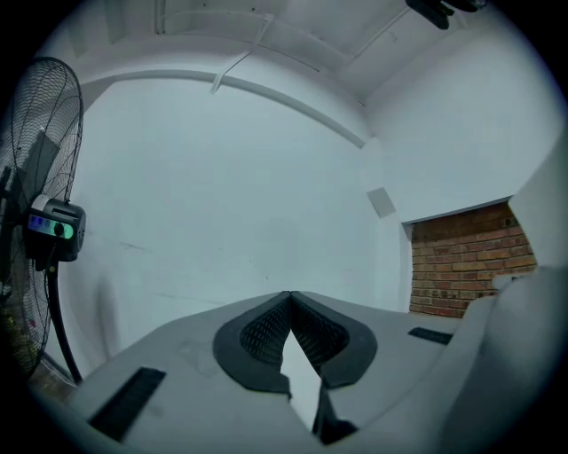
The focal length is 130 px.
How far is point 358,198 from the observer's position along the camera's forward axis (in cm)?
84.5

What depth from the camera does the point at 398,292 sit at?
0.675 metres

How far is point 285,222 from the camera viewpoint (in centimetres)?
60.0

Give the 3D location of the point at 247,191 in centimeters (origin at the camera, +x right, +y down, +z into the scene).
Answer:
(-16.5, -15.6, 55.0)

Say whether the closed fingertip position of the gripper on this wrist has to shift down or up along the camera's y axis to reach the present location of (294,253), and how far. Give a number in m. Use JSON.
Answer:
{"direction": "down", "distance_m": 0.058}

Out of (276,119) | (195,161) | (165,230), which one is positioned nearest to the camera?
(165,230)

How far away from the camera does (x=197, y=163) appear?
479 mm

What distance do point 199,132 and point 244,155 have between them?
0.851 feet

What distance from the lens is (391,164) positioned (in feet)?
2.805

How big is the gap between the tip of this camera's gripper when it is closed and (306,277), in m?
0.524

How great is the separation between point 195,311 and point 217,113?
3.070 feet

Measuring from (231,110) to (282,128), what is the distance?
314 mm

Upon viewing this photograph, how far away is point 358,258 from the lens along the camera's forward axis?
75.7 cm

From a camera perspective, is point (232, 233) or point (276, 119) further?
point (276, 119)

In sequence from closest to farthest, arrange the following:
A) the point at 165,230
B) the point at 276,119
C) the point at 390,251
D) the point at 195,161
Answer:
the point at 165,230 < the point at 195,161 < the point at 276,119 < the point at 390,251

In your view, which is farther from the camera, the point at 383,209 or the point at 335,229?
the point at 383,209

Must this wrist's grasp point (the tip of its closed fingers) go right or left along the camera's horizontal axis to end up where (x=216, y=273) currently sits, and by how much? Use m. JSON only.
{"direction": "left", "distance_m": 0.265}

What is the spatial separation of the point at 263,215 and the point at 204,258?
0.942ft

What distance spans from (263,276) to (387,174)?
3.652 feet

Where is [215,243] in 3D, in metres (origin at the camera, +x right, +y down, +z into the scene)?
(-0.266, 0.057, 0.470)

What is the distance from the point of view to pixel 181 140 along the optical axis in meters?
0.456

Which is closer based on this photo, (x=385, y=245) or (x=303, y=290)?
(x=303, y=290)

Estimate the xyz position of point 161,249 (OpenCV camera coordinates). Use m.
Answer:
(-0.457, 0.078, 0.384)

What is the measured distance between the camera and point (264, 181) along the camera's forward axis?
0.589 metres

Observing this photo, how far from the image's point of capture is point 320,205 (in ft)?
2.287

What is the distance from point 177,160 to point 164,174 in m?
0.081

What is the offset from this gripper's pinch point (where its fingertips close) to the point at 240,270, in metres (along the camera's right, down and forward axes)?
(-0.182, 0.108, 0.383)
